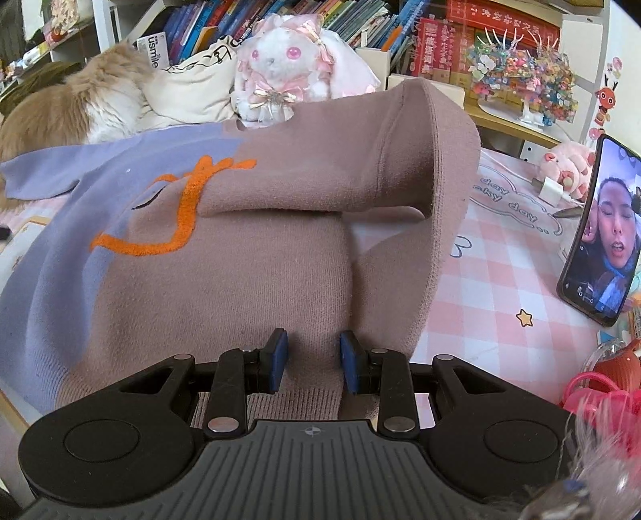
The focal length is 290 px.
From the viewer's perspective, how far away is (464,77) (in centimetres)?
37.2

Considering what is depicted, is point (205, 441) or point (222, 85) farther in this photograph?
point (222, 85)

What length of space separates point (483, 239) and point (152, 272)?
0.882 ft

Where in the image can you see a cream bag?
(192,92)

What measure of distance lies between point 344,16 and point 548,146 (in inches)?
15.81

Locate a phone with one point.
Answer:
(601, 239)

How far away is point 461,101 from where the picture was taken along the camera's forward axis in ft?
1.211

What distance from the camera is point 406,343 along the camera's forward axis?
10.9 cm

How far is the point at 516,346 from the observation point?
0.164 m

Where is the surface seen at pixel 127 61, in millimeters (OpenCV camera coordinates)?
(-336, -377, 374)

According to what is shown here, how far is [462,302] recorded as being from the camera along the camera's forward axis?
192 millimetres

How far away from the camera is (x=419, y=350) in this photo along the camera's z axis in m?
0.170

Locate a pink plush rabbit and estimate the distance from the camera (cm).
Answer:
(280, 72), 33.9 cm

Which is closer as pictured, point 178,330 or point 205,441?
point 205,441

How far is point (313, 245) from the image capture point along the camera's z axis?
187mm

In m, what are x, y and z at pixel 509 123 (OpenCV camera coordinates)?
(0.320, -0.231, 0.361)

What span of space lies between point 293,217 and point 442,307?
0.397ft

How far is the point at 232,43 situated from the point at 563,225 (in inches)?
24.00

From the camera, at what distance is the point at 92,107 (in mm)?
367

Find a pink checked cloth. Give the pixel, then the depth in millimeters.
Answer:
(500, 288), 199 millimeters

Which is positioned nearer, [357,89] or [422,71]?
[357,89]
